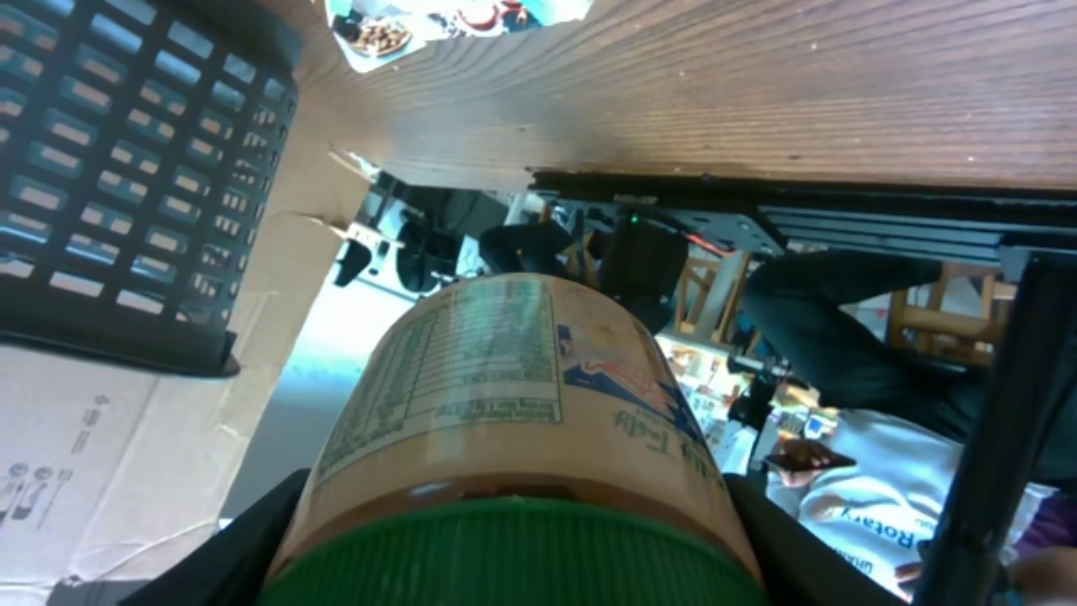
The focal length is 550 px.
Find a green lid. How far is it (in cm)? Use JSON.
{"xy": [514, 549], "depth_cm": 5.8}
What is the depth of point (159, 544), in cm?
74.6
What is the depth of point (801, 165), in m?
0.322
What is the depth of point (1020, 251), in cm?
27.9
